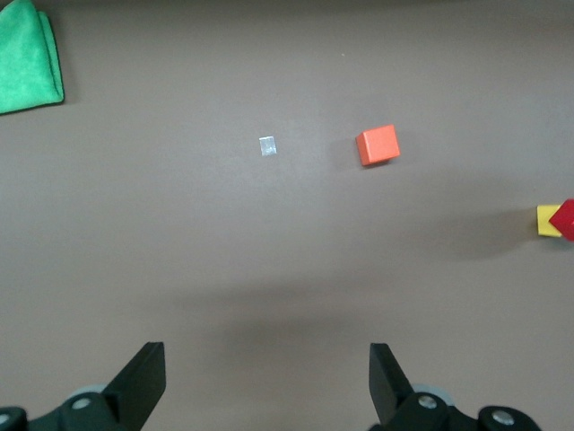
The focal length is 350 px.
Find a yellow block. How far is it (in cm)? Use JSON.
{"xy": [544, 211], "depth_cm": 58.7}
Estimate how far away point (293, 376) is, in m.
0.59
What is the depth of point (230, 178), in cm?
57.5
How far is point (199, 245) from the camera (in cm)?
57.8
